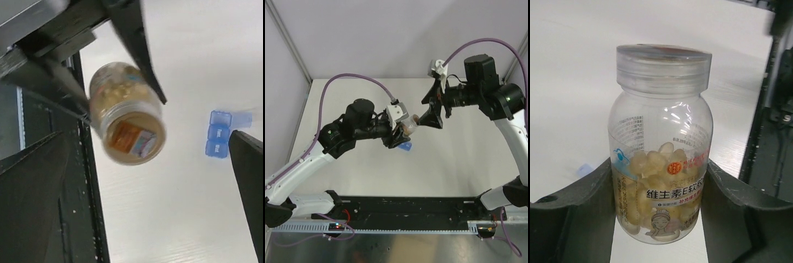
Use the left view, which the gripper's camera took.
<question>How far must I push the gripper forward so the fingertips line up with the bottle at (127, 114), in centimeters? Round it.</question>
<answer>It's 2 cm.</answer>
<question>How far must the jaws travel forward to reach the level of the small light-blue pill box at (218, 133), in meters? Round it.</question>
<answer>Roughly 0.21 m ahead of the tips.</answer>
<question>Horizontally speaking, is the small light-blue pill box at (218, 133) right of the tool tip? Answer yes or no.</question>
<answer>yes</answer>
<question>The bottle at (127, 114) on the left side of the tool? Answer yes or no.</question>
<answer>yes</answer>
